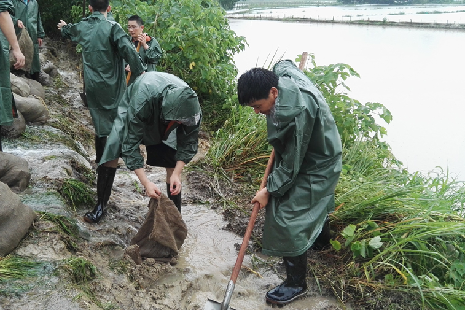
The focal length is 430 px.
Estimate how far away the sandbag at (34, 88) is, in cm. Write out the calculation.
Edges: (23, 78), (44, 99)
Real size ≈ 43.0 cm
Size in pixels = sqrt((44 - 23)^2 + (99 - 78)^2) = 30 px
Depth = focal length * real size / size in pixels = 430 * 43.0 / 30 = 616.3 cm
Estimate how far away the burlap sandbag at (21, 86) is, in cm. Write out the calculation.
Edges: (10, 72), (28, 96)
Real size ≈ 36.4 cm
Size in pixels = sqrt((28 - 10)^2 + (96 - 72)^2) = 30 px
Depth = focal length * real size / size in pixels = 430 * 36.4 / 30 = 521.7 cm
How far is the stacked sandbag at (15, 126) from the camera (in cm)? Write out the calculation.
Edges: (22, 114), (2, 135)
Real size ≈ 30.4 cm
Size in pixels = sqrt((22 - 2)^2 + (135 - 114)^2) = 29 px
Depth = focal length * real size / size in pixels = 430 * 30.4 / 29 = 450.8 cm
